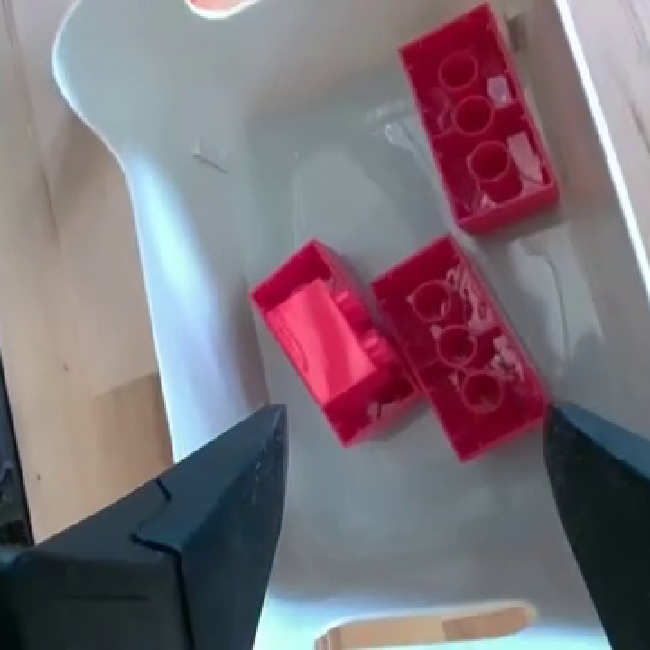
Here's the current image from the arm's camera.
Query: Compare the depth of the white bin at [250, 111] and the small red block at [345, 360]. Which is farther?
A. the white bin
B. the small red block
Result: A
